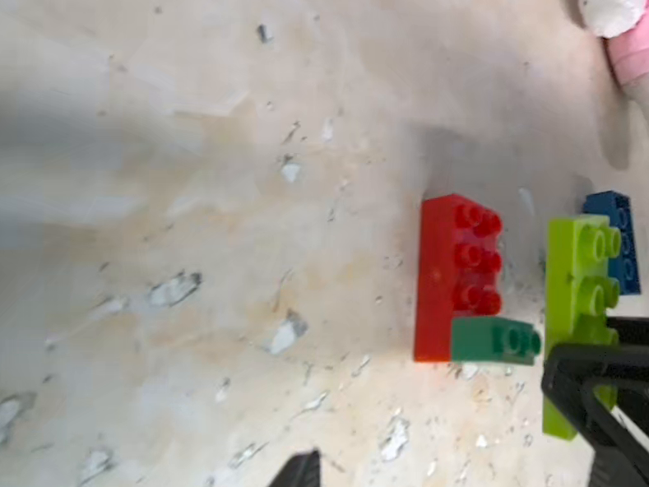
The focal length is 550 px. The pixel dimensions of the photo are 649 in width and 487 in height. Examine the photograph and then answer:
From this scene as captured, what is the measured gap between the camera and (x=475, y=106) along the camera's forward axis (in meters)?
0.278

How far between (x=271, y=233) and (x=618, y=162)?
33.3cm

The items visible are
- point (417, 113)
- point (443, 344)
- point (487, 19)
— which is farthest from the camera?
point (487, 19)

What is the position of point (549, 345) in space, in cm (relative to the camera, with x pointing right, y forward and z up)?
(6.6, 15.7, -2.9)

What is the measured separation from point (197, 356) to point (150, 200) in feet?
0.142

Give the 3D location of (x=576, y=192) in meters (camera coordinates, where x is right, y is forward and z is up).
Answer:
(0.169, 0.345, 0.031)

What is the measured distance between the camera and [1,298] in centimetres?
14.8

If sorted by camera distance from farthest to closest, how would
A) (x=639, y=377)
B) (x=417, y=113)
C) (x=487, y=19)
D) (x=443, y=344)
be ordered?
1. (x=487, y=19)
2. (x=417, y=113)
3. (x=443, y=344)
4. (x=639, y=377)

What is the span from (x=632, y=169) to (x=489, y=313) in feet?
0.948

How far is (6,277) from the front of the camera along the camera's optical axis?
0.149m

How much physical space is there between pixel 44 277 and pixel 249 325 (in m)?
0.056

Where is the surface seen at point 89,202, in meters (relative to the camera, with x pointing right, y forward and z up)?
(-0.057, 0.161, 0.011)

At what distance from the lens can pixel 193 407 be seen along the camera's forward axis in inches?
6.79

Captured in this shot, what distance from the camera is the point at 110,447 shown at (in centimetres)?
16.0

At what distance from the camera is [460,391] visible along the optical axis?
0.803 feet

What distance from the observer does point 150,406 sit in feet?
0.544

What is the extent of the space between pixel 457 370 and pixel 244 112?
137mm

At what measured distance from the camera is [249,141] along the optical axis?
0.627 feet

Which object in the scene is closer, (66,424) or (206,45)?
(66,424)

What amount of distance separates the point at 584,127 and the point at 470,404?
226mm

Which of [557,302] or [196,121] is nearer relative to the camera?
[557,302]

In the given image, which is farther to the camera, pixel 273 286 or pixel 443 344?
pixel 443 344

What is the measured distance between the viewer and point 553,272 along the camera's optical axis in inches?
6.23
